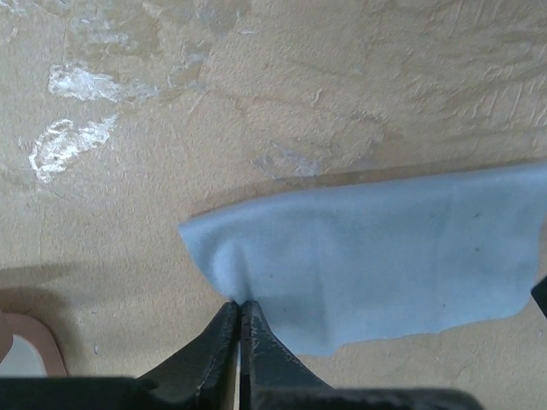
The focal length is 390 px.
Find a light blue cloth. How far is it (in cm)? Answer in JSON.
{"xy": [423, 255], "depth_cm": 15.0}
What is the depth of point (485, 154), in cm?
14.3
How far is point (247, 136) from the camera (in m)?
0.133
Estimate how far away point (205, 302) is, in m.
0.150
